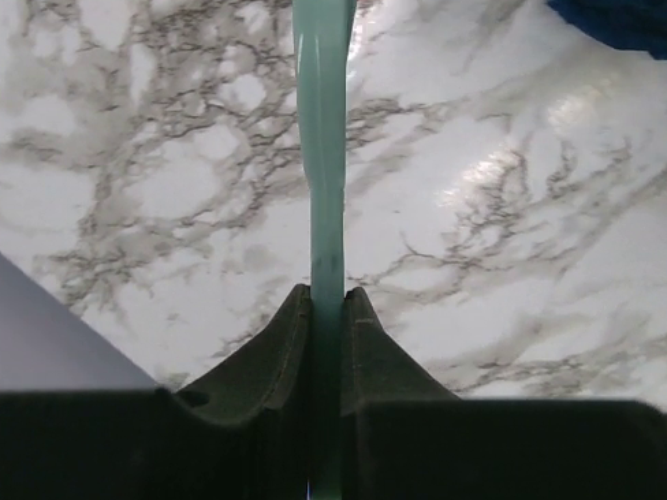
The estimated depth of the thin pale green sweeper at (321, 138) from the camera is 11.7 cm.
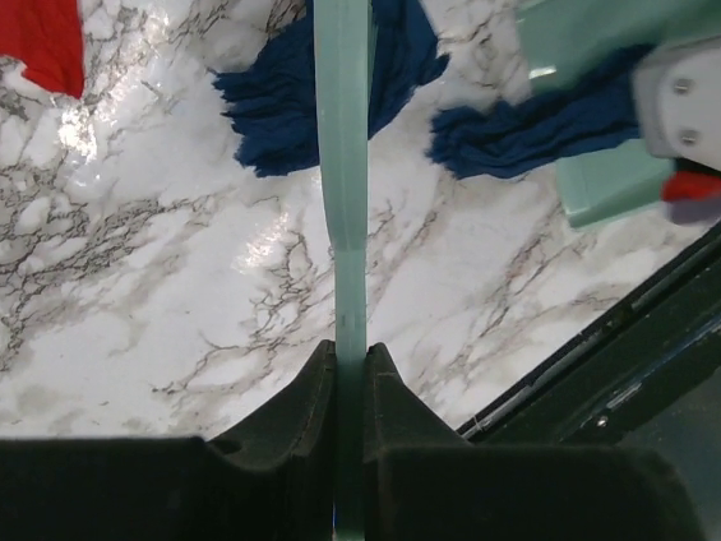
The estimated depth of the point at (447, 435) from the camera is 7.9 cm.
